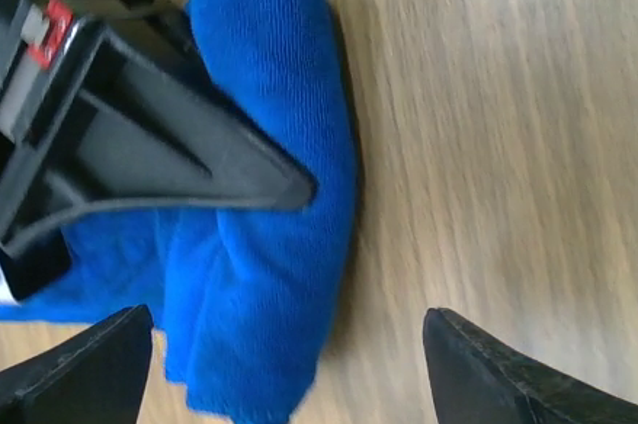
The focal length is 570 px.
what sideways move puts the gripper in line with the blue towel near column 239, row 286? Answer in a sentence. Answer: Compared with the fingertips, the blue towel near column 239, row 286 sits off to the side by 1.8 cm left.
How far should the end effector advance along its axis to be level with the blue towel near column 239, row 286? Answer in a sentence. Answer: For the fingertips to be even with the blue towel near column 239, row 286, the arm must advance 3.0 cm.
